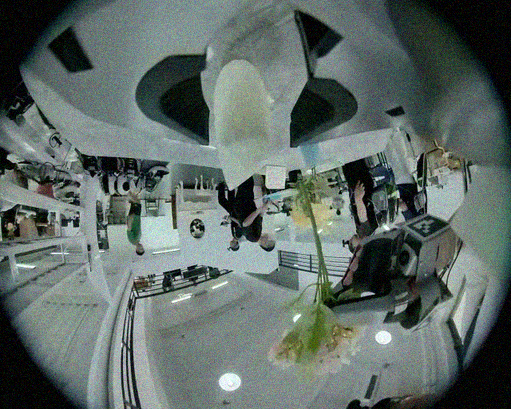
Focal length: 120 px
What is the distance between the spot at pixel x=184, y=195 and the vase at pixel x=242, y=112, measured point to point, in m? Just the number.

3.19

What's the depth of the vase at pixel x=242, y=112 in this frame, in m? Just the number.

0.11

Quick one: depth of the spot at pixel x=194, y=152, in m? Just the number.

0.39

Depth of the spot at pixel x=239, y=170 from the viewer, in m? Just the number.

0.11

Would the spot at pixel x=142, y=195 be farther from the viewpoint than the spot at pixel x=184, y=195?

yep

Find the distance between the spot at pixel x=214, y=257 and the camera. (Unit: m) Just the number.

3.44

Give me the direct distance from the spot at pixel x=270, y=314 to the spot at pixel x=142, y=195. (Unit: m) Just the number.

7.30

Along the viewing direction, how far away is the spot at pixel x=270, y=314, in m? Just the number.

4.50

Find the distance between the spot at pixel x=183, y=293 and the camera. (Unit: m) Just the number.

5.59

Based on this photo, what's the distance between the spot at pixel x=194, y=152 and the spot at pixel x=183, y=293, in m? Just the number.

8.56

